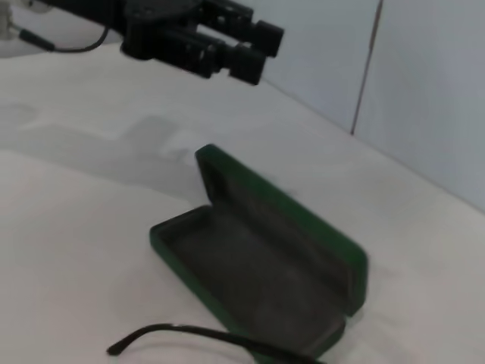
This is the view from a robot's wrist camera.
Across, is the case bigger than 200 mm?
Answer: No
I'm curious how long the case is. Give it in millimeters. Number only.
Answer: 148
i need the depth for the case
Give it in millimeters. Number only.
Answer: 335
